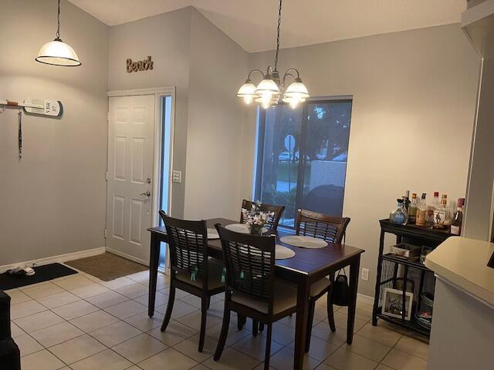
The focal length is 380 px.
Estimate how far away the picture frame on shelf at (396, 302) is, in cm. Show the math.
Edges: (382, 301), (412, 306)
Real size ≈ 25.7 cm
Apparent size = √((412 - 382)² + (306 - 301)²) = 30 px
Distance = focal length · real size / apparent size = 380 · 25.7 / 30 = 325.5 cm
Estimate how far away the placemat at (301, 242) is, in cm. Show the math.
Edges: (279, 239), (327, 244)
Real size ≈ 37.9 cm
Apparent size = √((327 - 279)² + (244 - 239)²) = 48 px
Distance = focal length · real size / apparent size = 380 · 37.9 / 48 = 300.0 cm
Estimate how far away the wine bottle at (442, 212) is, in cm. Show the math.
Edges: (442, 194), (442, 227)
Real size ≈ 26.7 cm
Apparent size = 227 - 194 = 33 px
Distance = focal length · real size / apparent size = 380 · 26.7 / 33 = 307.5 cm
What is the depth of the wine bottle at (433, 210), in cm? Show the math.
Edges: (436, 191), (429, 225)
Real size ≈ 28.9 cm
Apparent size = √((436 - 429)² + (225 - 191)²) = 35 px
Distance = focal length · real size / apparent size = 380 · 28.9 / 35 = 313.8 cm
